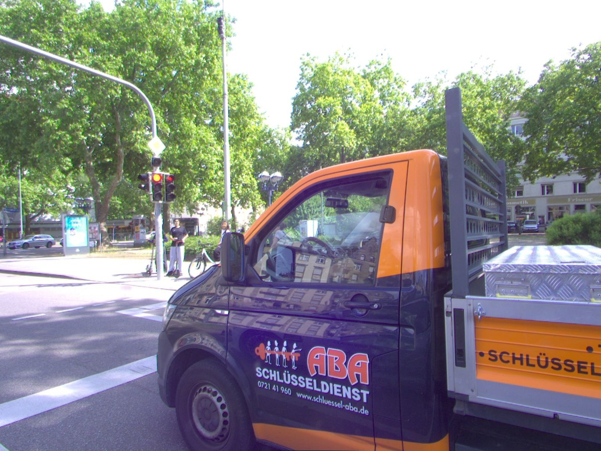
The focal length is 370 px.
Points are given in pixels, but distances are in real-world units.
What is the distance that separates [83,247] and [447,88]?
25.9 m

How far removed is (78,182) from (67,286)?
60.1 metres

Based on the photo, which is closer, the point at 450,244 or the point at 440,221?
the point at 450,244

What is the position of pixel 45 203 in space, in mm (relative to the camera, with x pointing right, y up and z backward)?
(-43074, 3533, -64269)

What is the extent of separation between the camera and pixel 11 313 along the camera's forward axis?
23.8ft

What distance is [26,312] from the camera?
23.8 feet

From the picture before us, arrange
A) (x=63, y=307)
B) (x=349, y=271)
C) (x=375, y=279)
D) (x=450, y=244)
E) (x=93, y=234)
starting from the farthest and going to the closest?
(x=93, y=234), (x=63, y=307), (x=375, y=279), (x=349, y=271), (x=450, y=244)

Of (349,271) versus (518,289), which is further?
(518,289)

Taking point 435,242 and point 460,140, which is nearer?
point 460,140

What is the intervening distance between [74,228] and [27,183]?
35587 millimetres

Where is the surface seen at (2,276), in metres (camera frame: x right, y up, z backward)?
(-11.05, -1.85, -14.08)

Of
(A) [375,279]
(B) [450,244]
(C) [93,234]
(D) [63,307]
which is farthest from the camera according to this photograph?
(C) [93,234]

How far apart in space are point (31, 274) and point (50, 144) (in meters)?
8.64

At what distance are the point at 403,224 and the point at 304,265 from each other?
1125mm

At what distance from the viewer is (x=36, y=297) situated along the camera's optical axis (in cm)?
895

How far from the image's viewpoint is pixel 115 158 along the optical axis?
33.2m

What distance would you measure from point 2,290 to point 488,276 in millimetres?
12099

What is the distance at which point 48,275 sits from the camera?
14.1m

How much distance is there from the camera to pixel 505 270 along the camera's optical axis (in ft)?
6.48

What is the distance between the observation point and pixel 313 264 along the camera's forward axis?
2.38 metres

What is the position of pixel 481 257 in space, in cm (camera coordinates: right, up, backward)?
(115, -19, -229)

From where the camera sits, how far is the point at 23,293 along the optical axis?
31.5 feet

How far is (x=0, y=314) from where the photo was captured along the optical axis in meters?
7.14
